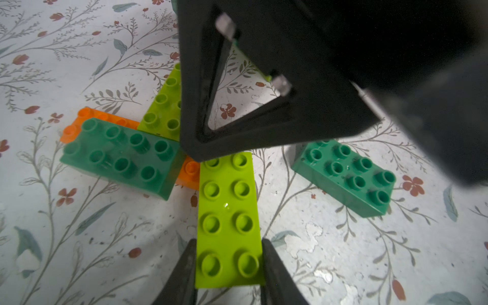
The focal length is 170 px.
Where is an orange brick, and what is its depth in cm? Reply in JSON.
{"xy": [185, 177], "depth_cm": 11.1}
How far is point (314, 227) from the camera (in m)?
0.122
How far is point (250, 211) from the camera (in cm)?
8.6
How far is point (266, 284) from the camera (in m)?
0.076
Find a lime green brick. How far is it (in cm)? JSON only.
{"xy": [229, 249], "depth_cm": 7.8}
